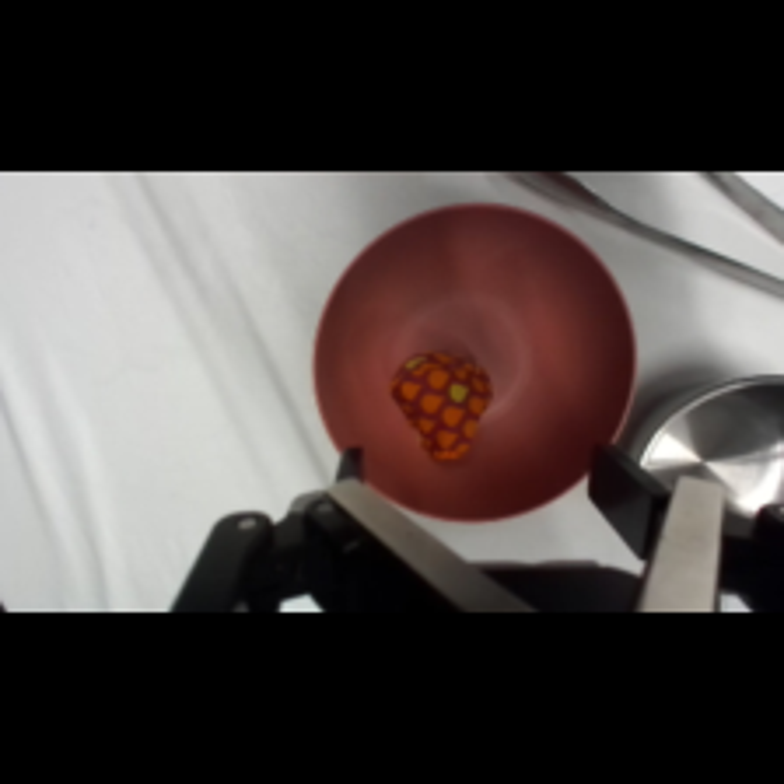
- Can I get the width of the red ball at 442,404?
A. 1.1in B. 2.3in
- B. 2.3in
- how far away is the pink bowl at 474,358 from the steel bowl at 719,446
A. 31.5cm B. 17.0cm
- B. 17.0cm
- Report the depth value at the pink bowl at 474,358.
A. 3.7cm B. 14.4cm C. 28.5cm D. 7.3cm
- C. 28.5cm
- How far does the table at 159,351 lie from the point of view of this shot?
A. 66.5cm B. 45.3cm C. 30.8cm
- C. 30.8cm
